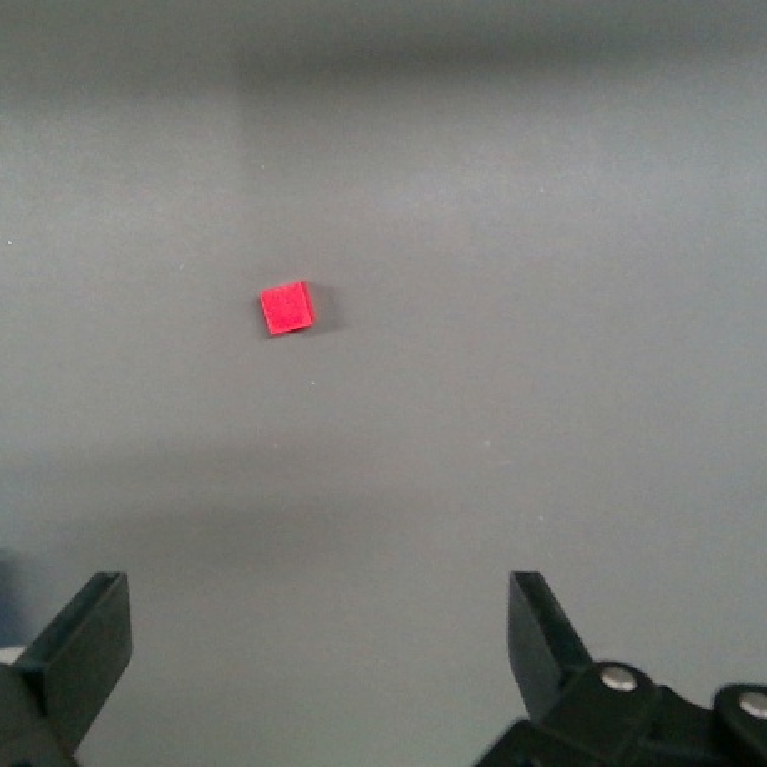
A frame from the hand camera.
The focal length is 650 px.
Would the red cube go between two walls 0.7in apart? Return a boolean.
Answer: false
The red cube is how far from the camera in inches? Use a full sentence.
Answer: The estimated depth of the red cube from the camera is 21.8in.
